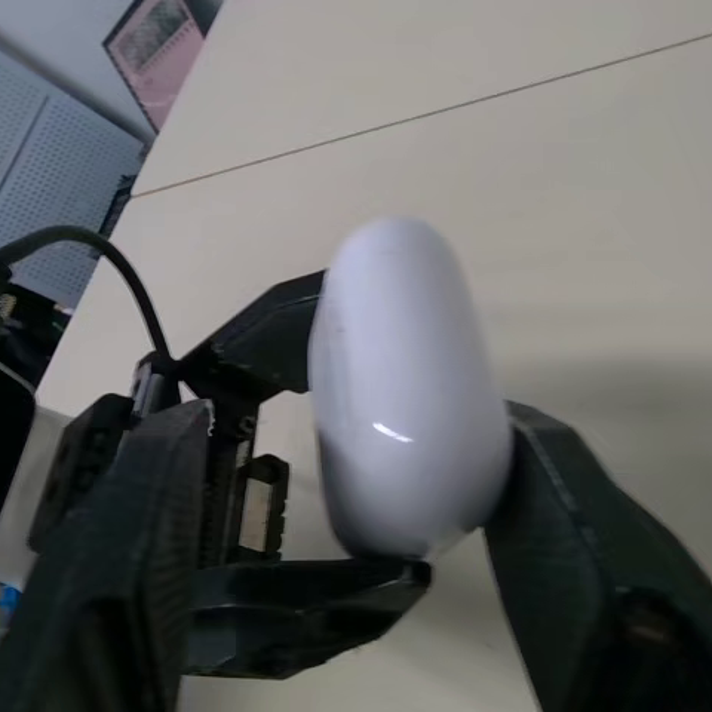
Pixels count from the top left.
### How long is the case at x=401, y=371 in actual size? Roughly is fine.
Roughly 5 centimetres at its longest.

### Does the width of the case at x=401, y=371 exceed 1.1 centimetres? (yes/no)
yes

